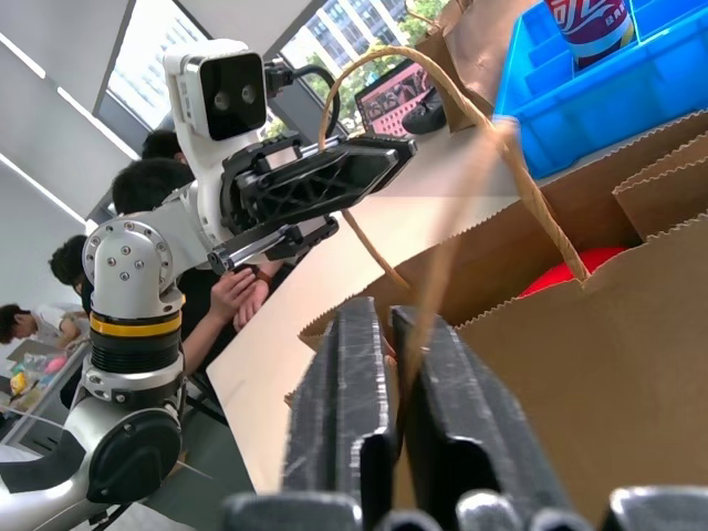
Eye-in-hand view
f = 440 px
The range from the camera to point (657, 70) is 32.6 centimetres.
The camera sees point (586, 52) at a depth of 40.7 centimetres.
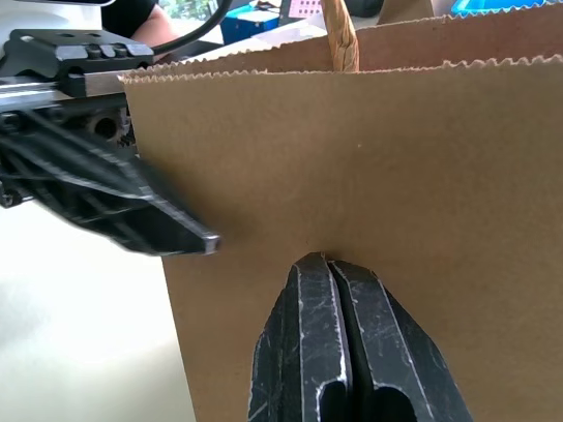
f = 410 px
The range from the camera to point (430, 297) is 8.9 centimetres.
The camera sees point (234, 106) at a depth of 9.2 centimetres.
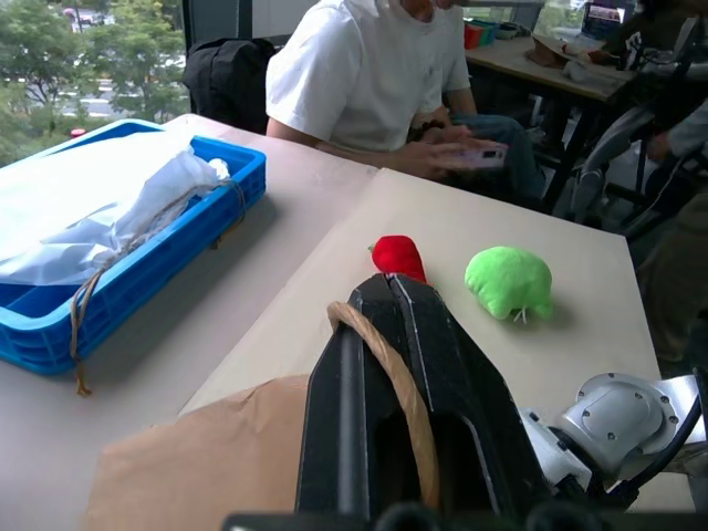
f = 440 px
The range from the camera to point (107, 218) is 38.0 centimetres.
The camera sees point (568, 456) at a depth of 25.3 centimetres.
